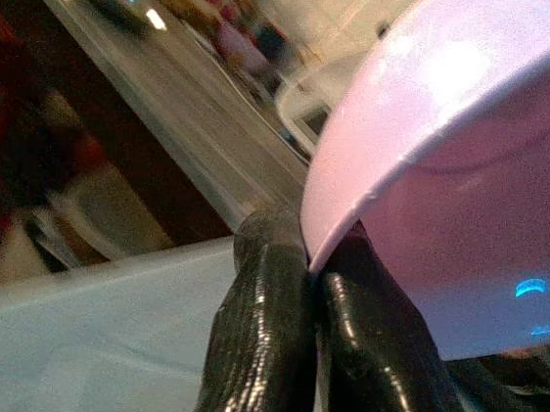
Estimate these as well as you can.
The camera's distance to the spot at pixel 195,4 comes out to 87 cm.
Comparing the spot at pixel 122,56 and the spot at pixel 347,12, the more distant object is the spot at pixel 347,12.
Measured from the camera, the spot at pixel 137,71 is 40 cm away.
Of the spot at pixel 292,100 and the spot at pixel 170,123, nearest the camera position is the spot at pixel 170,123.
